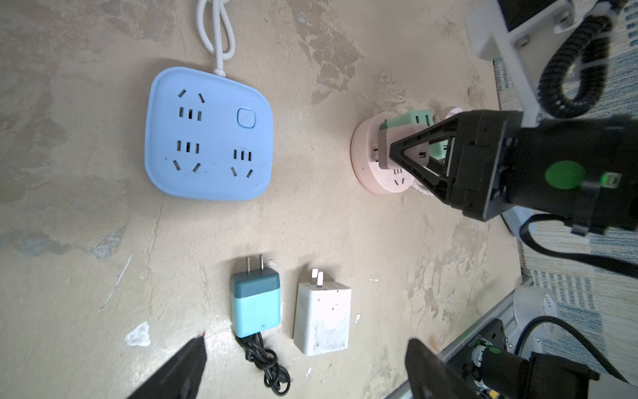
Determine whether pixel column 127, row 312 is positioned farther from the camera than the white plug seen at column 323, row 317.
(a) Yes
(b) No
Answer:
b
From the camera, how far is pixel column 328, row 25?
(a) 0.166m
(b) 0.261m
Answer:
b
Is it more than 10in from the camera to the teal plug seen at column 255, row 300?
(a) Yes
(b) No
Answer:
b
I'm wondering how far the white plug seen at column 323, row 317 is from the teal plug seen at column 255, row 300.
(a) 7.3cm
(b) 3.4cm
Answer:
a
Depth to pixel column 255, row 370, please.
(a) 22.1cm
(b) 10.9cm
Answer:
a
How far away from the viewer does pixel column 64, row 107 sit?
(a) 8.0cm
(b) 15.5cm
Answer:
b
